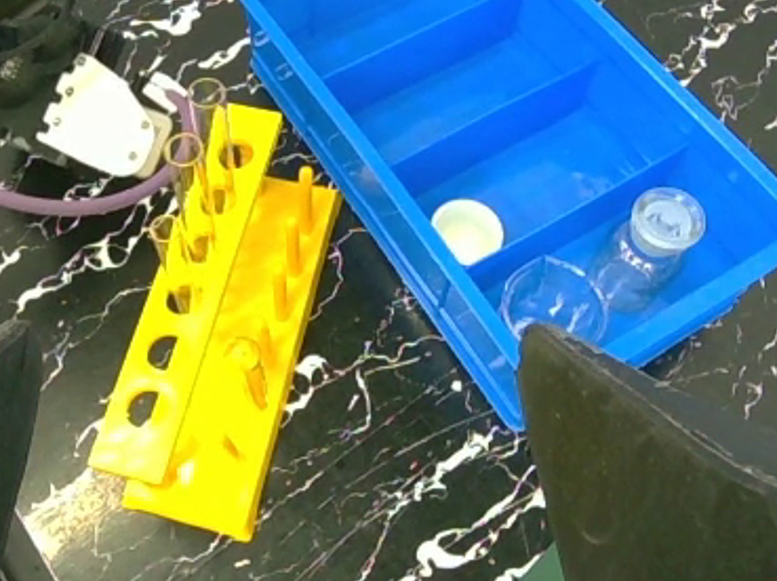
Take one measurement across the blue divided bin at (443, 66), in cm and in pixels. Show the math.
True span: about 20.6 cm
Opposite edges: (368, 227), (632, 38)
Apparent span = sqrt((632 - 368)^2 + (227 - 38)^2) = 325 px
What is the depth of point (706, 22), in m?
0.64
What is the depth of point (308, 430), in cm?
50.2
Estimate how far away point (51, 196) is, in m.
0.59
